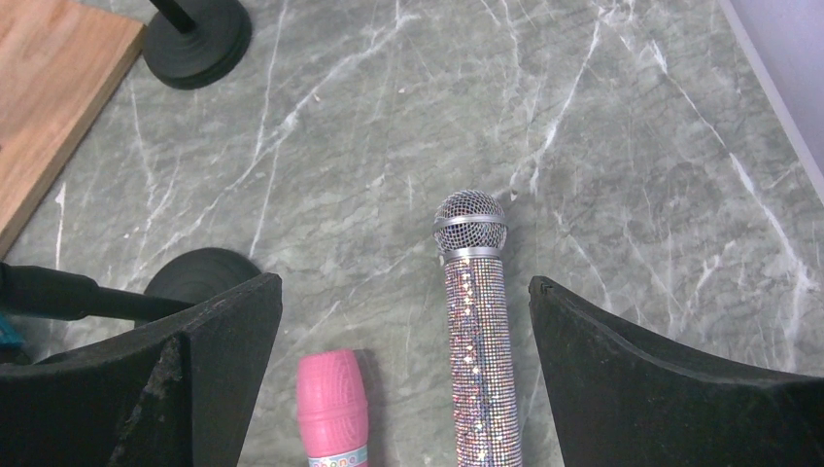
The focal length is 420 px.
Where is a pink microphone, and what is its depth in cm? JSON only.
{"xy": [333, 420], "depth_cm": 25.4}
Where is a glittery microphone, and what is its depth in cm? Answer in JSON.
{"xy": [470, 229], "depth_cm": 26.8}
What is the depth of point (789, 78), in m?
0.319
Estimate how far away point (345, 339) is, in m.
0.310
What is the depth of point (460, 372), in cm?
26.0
